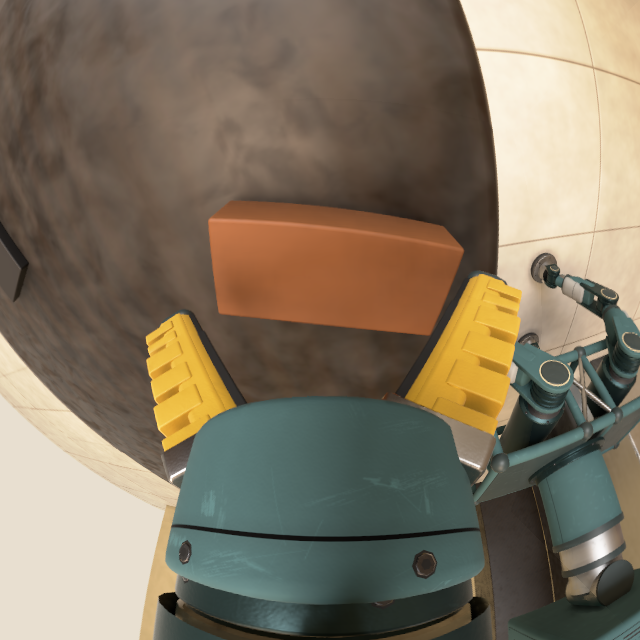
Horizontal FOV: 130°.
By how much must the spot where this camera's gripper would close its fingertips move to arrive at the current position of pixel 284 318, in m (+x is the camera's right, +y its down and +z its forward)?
(-0.024, 0.000, 0.042)

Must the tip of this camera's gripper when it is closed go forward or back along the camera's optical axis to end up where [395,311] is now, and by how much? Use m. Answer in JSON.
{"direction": "forward", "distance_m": 0.036}

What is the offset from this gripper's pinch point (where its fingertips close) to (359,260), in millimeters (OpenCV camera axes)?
(16, -28, 17)

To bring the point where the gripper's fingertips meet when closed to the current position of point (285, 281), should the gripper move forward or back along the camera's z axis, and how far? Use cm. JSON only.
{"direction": "forward", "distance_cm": 2.7}

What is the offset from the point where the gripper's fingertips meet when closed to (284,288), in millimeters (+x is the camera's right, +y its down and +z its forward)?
(-22, -16, 29)

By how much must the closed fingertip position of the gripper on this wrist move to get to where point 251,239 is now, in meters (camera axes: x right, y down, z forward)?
(-0.037, -0.038, 0.012)

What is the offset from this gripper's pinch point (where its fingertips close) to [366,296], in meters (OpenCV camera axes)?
(0.021, -0.012, 0.030)

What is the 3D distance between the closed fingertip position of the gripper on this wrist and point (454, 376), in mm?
64

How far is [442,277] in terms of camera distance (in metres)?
0.138

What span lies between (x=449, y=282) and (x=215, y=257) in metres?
0.124

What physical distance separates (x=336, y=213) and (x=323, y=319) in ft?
0.194

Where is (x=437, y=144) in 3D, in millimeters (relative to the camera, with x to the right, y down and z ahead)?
(64, -96, 124)

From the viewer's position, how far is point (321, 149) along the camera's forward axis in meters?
0.132

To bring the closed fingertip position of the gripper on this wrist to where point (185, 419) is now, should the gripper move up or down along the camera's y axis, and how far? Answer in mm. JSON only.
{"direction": "down", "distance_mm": 29}

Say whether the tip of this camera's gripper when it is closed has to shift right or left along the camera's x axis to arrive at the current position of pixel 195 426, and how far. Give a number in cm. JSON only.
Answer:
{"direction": "left", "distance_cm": 3.5}

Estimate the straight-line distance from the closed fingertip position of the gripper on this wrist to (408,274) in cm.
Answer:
5.2

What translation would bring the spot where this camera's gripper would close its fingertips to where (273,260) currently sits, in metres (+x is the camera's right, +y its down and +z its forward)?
(-0.027, -0.029, 0.019)

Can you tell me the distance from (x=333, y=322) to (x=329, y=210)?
0.206ft

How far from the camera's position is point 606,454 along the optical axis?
0.708m

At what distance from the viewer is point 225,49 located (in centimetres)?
9.3
